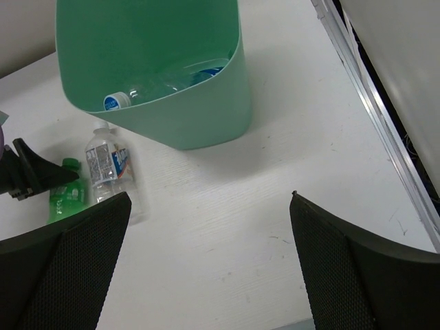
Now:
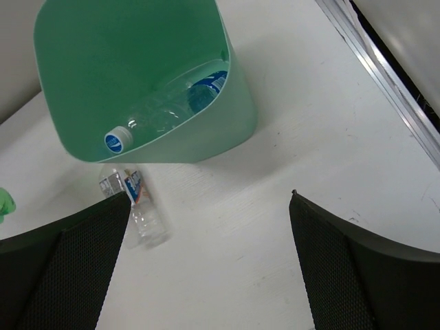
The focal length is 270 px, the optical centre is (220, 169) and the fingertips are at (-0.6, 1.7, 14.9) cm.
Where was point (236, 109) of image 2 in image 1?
[234, 96]
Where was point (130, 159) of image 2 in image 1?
[122, 122]
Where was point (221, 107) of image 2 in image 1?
[221, 86]
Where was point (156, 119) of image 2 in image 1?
[157, 93]
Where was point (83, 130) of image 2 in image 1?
[86, 85]
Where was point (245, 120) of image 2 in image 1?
[240, 114]
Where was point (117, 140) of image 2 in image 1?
[116, 103]
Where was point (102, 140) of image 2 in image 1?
[102, 101]
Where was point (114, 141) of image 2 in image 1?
[113, 104]
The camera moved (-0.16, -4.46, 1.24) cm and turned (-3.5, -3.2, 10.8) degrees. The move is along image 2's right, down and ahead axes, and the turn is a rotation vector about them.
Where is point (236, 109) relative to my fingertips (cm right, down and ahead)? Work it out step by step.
Match in image 1: (234, 96)
Lens distortion: small
With the camera's turn undone = (234, 96) rotated by (3.5, 3.2, -10.8) degrees = (234, 75)
Parallax in y = 75 - 109 = -34 px
Pixels from centre = 75 - 169 = -94 px
Depth = (focal length * move down - pixels from centre * move ahead) / parallax = (270 * (-4.46) - (-94) * 1.24) / (-34) = (-1204.2 - (-116.56)) / (-34) = -1087.64 / (-34) = 32.0 cm
Right of the camera = (x - centre x) * depth / focal length = (236 - 220) * 32.0 / 270 = 1.9 cm
Down from the camera = (y - centre y) * depth / focal length = (109 - 169) * 32.0 / 270 = -7.1 cm
Offset = (right, down, depth) - fingertips = (1.9, -7.1, 32.0) - (-0.6, 1.7, 14.9) = (2.5, -8.8, 17.1) cm
Between the fingers? no
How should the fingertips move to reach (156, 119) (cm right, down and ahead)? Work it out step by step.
Match in image 1: (157, 93)
Lens distortion: small
With the camera's turn undone = (157, 93) rotated by (3.5, 3.2, -10.8) degrees = (157, 88)
Parallax in y = 88 - 119 = -31 px
Pixels from centre = 88 - 169 = -81 px
Depth = (focal length * move down - pixels from centre * move ahead) / parallax = (270 * (-4.46) - (-81) * 1.24) / (-31) = (-1204.2 - (-100.44)) / (-31) = -1103.76 / (-31) = 35.6 cm
Right of the camera = (x - centre x) * depth / focal length = (156 - 220) * 35.6 / 270 = -8.4 cm
Down from the camera = (y - centre y) * depth / focal length = (119 - 169) * 35.6 / 270 = -6.6 cm
Offset = (right, down, depth) - fingertips = (-8.4, -6.6, 35.6) - (-0.6, 1.7, 14.9) = (-7.8, -8.3, 20.7) cm
Between the fingers? no
